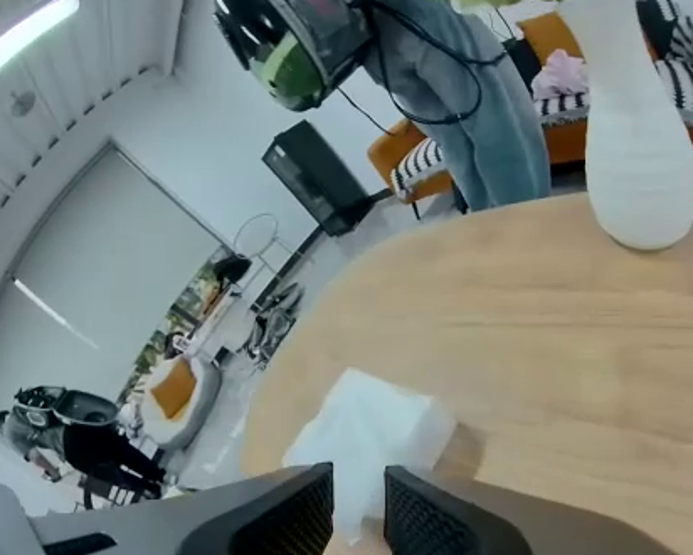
**closer one? the point at 293,404 / the point at 360,274
Answer in a sentence.**
Comparing the point at 293,404 and the point at 360,274, the smaller distance from the camera belongs to the point at 293,404.

**whats closer to the camera the point at 258,401 or the point at 192,296
Answer in a sentence.**
The nearer to the camera, of the point at 258,401 and the point at 192,296, is the point at 258,401.

**Could you work out the distance between the point at 486,422 and the point at 338,199? Measure in centimeters. Answer in a sentence.**
Measured point to point, the point at 486,422 and the point at 338,199 are 233.8 cm apart.

**Between the point at 460,367 and the point at 486,422, which is nearer the lens? Answer in a sentence.**
Of the point at 486,422 and the point at 460,367, the shallower in depth is the point at 486,422.

**Let me know the depth of the point at 338,199. Measure in centimeters. Answer in a sentence.**
The point at 338,199 lies at roughly 233.4 cm from the camera.

**Give an estimate of the distance between the point at 192,296 and the point at 460,367. Measure in centimeters. Answer in a sentence.**
In the real scene, the point at 192,296 and the point at 460,367 are separated by 296.0 cm, point to point.

